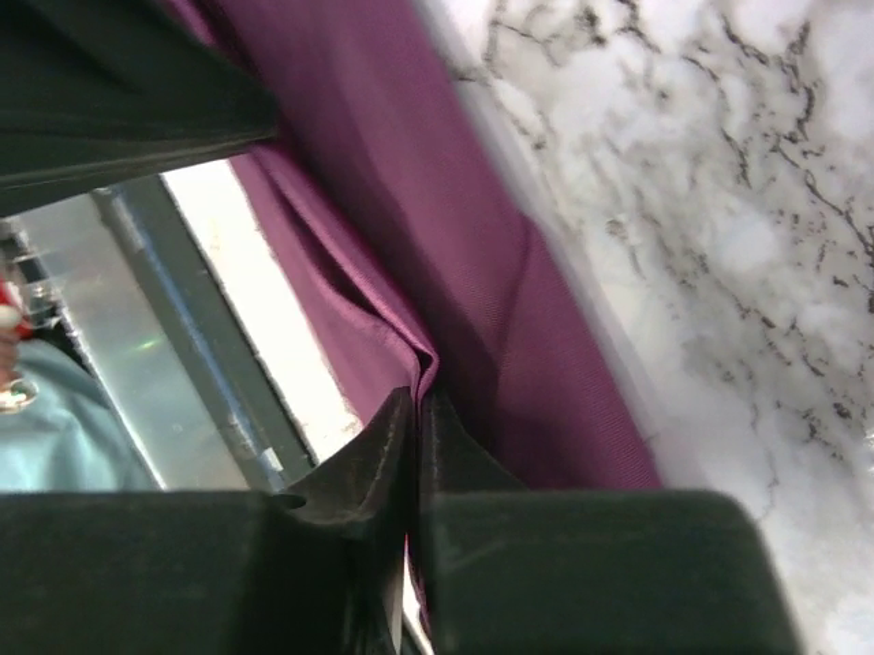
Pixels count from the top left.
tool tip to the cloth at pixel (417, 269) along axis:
2 cm
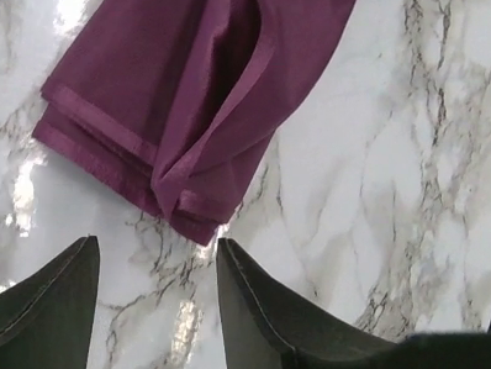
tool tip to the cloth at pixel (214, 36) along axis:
10 cm
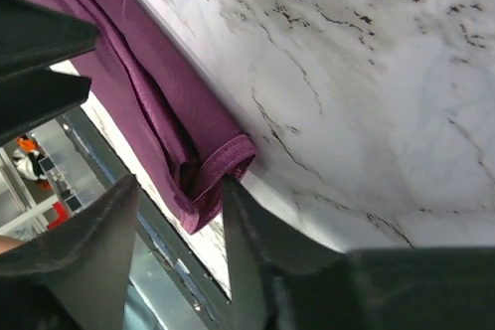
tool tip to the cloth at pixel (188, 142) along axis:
2 cm
